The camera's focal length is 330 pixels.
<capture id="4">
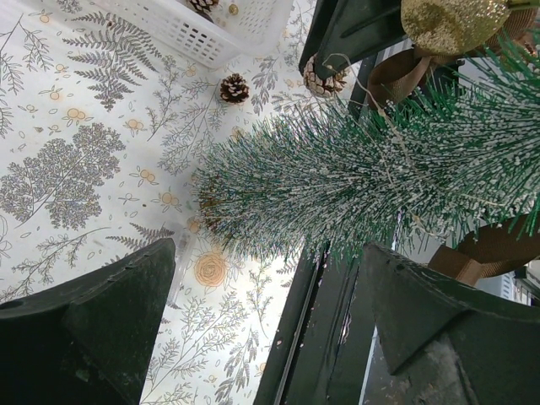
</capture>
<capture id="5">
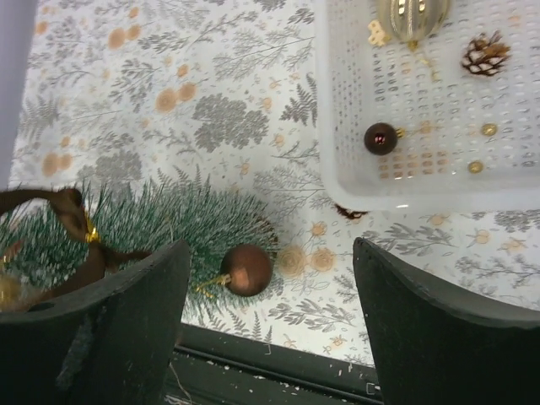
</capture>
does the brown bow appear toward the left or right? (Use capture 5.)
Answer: left
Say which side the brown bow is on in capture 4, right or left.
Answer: right
